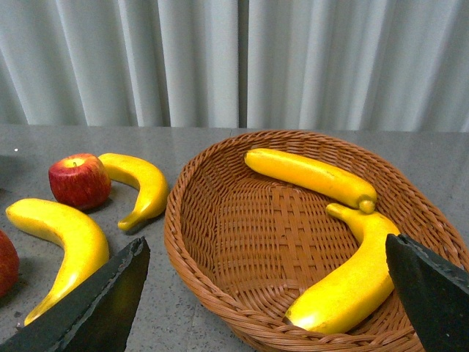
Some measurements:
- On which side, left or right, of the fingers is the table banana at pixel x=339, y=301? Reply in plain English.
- To line up with the table banana at pixel x=339, y=301, the gripper must shift right.
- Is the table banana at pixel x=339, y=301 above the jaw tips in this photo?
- No.
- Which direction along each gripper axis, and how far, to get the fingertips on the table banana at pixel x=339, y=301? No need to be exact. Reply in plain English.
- The TCP reaches the table banana at pixel x=339, y=301 after a tool-frame translation of 3 inches to the right, 4 inches down and 3 inches forward.
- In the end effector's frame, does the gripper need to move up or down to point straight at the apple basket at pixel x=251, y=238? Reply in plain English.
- For pointing at the apple basket at pixel x=251, y=238, the required vertical shift in the tool frame is down.
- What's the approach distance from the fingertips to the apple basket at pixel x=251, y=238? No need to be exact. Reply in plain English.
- The remaining forward travel before the fingers are even with the apple basket at pixel x=251, y=238 is 7 inches.
